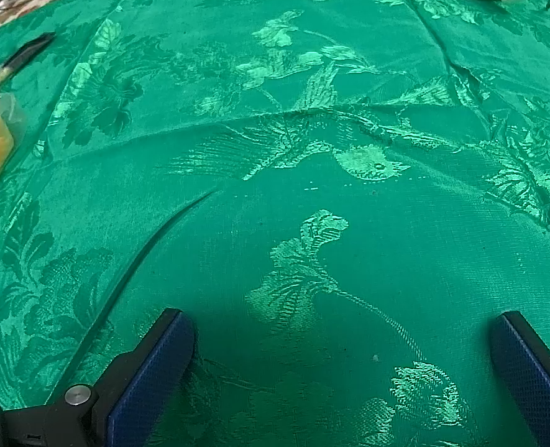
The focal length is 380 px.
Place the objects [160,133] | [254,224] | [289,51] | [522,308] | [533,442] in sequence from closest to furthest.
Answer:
[533,442] → [522,308] → [254,224] → [160,133] → [289,51]

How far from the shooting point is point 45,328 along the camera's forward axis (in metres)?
0.12

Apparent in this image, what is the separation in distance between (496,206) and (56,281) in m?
0.17

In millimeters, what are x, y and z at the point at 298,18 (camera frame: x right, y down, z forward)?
(12, -136, 229)

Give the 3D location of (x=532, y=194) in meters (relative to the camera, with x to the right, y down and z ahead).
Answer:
(0.100, -0.011, 0.126)

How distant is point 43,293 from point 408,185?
151 millimetres

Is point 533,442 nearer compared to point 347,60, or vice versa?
point 533,442

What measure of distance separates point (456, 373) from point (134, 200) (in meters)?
0.14

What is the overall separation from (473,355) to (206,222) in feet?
0.34

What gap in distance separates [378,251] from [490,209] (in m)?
0.05

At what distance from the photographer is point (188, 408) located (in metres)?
0.10

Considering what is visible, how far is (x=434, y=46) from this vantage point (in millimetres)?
193

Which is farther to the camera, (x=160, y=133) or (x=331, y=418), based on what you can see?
(x=160, y=133)

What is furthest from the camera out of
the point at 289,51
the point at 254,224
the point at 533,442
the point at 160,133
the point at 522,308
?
the point at 289,51

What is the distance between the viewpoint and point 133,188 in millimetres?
158

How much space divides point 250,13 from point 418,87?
14.1 cm

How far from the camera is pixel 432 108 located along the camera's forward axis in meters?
0.16

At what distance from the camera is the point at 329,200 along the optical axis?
0.456 feet

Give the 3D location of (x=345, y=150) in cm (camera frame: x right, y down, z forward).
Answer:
(2.8, -3.0, 15.2)

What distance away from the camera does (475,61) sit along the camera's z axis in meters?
0.18

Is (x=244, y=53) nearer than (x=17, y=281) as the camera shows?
No

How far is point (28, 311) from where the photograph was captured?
13.0 centimetres

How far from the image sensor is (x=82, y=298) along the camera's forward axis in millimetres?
130
